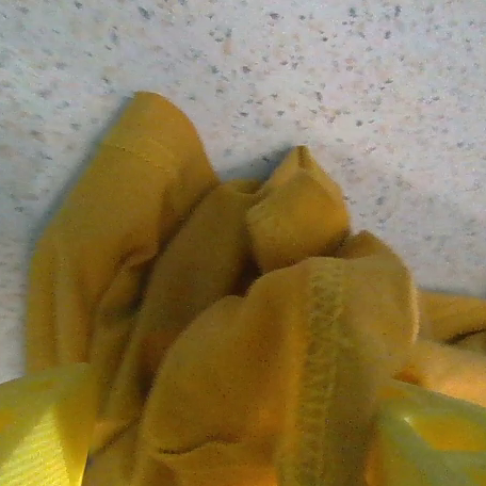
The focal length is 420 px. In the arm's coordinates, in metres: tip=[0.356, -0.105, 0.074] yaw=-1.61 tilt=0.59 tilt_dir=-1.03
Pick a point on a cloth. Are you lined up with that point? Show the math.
Cloth: at (244, 327)
Going straight down, the gripper lands at: (211, 388)
Offset right in the picture ≈ 0.003 m
Offset up in the picture ≈ 0.016 m
Picture right, in the arm's axes = (cos(yaw), sin(yaw)) = (cos(-1.61), sin(-1.61)) = (-0.039, -0.999)
Picture up, in the arm's axes = (-sin(yaw), cos(yaw)) = (0.999, -0.039)
Move = offset right · picture right + offset up · picture up = 0.003 · (-0.039, -0.999) + 0.016 · (0.999, -0.039) = (0.016, -0.004) m
Target = tip + move = (0.356, -0.105) + (0.016, -0.004) = (0.372, -0.109) m
Distance to move = √(0.016² + (-0.004)²) = 0.016 m
Lined up (within 0.02 m)? 0.016 < 0.02, so yes
